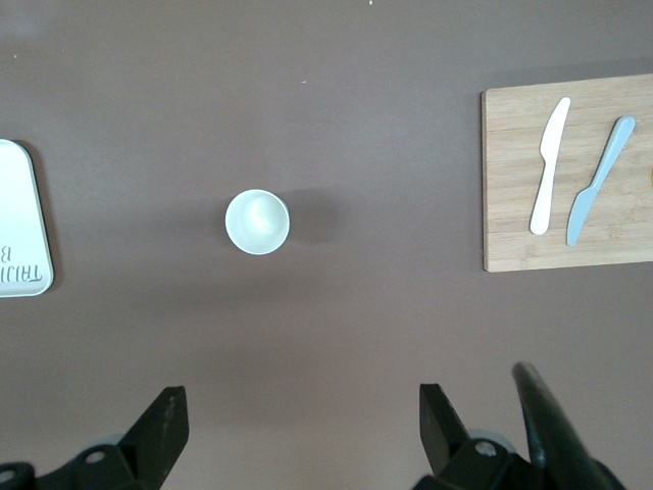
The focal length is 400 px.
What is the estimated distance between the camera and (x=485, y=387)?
58.2 cm

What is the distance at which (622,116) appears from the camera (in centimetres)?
49.2

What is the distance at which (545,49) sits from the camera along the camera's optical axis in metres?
0.49

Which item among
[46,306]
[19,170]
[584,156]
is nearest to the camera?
[584,156]

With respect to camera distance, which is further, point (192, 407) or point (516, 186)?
point (192, 407)

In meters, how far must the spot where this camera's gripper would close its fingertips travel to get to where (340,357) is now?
0.43

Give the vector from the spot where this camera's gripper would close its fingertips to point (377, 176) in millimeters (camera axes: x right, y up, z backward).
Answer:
(75, 155, -367)

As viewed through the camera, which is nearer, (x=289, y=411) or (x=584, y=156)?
(x=584, y=156)

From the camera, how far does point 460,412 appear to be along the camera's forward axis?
1.939 feet

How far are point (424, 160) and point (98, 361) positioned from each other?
1.853ft

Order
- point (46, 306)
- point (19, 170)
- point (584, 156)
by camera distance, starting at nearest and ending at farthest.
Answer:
point (584, 156) < point (19, 170) < point (46, 306)

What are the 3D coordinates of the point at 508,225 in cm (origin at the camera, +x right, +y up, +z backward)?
(24.0, 2.9, -52.6)

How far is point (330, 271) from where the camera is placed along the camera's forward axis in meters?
0.56

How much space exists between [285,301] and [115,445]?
455 millimetres

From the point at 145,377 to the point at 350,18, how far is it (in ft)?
1.92

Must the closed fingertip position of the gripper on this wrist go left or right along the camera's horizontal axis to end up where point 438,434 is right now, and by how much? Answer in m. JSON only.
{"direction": "right", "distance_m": 0.045}

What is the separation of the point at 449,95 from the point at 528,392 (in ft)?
1.54

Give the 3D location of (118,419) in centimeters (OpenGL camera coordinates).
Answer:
(-33.0, -27.0, -61.4)

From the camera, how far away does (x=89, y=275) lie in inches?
22.51

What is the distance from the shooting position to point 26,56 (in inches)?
20.38

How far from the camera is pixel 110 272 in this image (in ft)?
1.87

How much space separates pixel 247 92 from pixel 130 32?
0.17 m

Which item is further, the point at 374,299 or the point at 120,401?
the point at 120,401

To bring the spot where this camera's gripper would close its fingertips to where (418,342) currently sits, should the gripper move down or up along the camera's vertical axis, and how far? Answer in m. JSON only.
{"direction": "down", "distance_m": 0.079}

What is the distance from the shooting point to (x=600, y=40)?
490 mm

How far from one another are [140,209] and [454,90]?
454 millimetres

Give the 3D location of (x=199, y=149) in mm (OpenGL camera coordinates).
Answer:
(-175, 131, -533)
